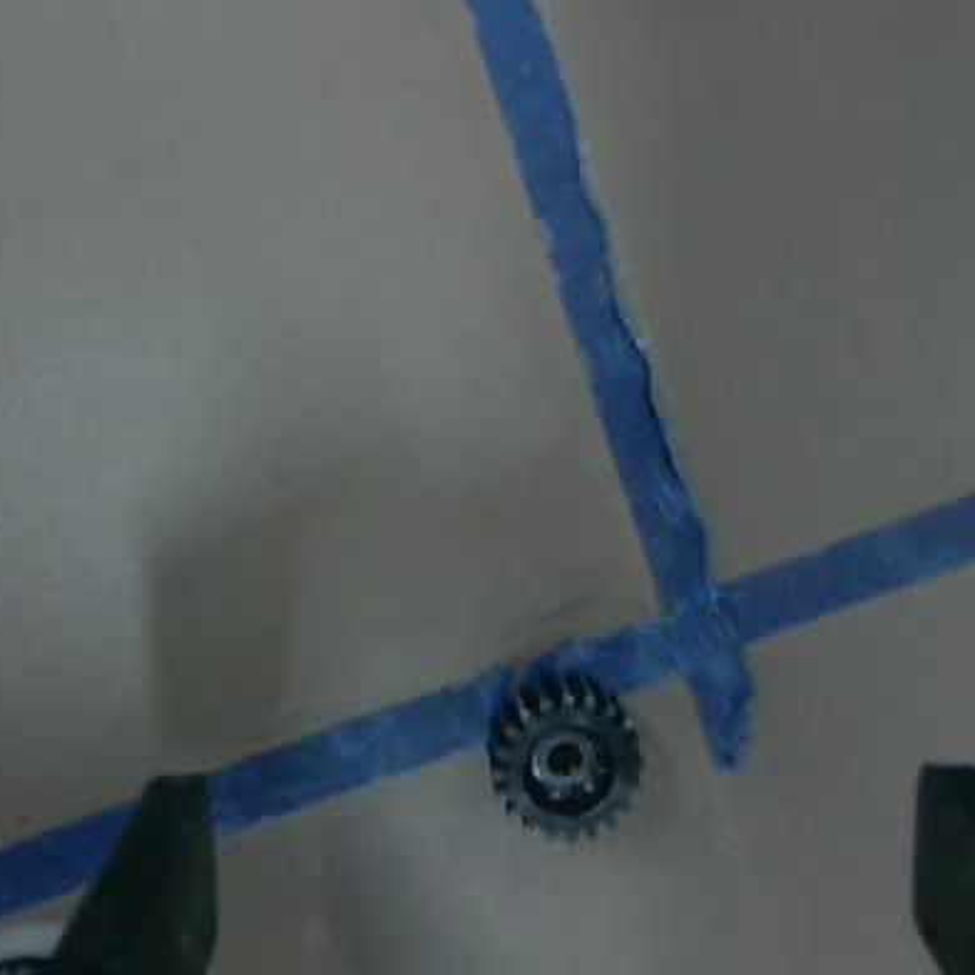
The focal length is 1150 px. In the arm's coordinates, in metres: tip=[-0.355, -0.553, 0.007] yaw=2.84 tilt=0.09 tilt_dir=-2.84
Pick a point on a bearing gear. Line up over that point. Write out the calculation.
Bearing gear: pixel (565, 754)
Going straight down, the gripper lands at: (549, 776)
Error right in the picture ≈ 0.003 m
Error up in the picture ≈ 0.002 m
Picture right, in the arm's axes = (cos(yaw), sin(yaw)) = (cos(2.84), sin(2.84)) = (-0.955, 0.297)
Picture up, in the arm's axes = (-sin(yaw), cos(yaw)) = (-0.297, -0.955)
Move = error right · picture right + error up · picture up = 0.003 · (-0.955, 0.297) + 0.002 · (-0.297, -0.955) = (-0.003, -0.001) m
New position = tip + move = (-0.355, -0.553) + (-0.003, -0.001) = (-0.358, -0.554) m
Distance to move = √((-0.003)² + (-0.001)²) = 0.003 m
Already lined up (within 0.02 m)? 0.003 < 0.02, so yes
